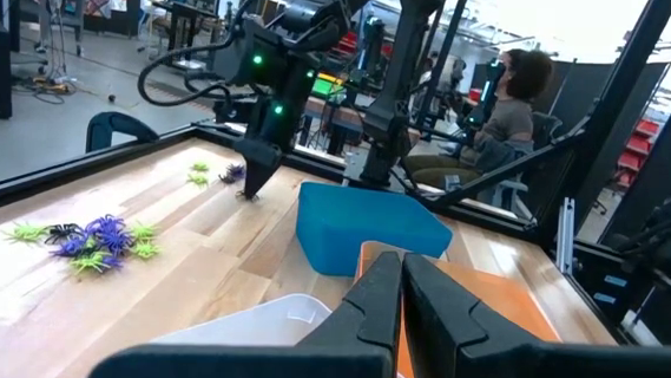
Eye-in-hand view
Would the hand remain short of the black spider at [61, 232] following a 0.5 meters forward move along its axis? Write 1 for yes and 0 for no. 0
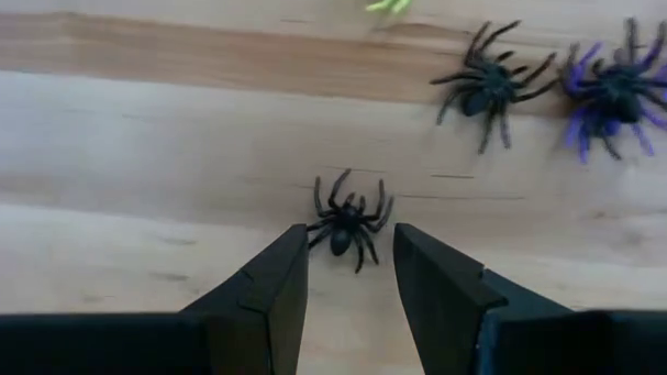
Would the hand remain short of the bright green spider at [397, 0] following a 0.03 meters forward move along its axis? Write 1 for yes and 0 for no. 0
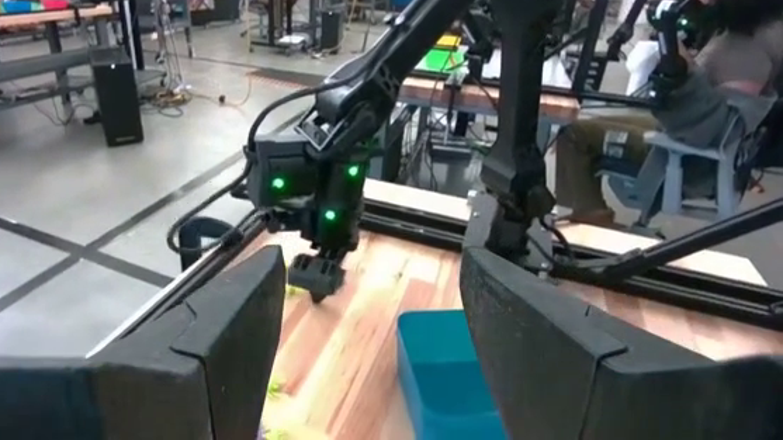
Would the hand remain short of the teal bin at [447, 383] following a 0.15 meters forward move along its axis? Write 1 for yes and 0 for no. 1
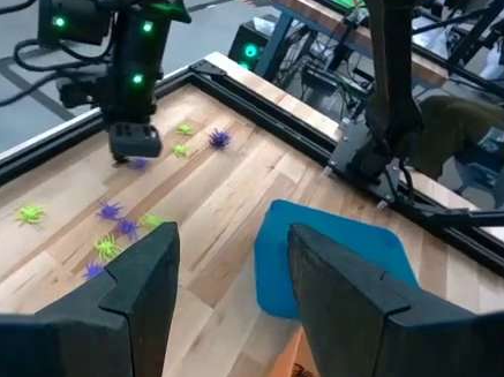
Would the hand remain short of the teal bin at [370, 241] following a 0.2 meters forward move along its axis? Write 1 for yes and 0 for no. 1
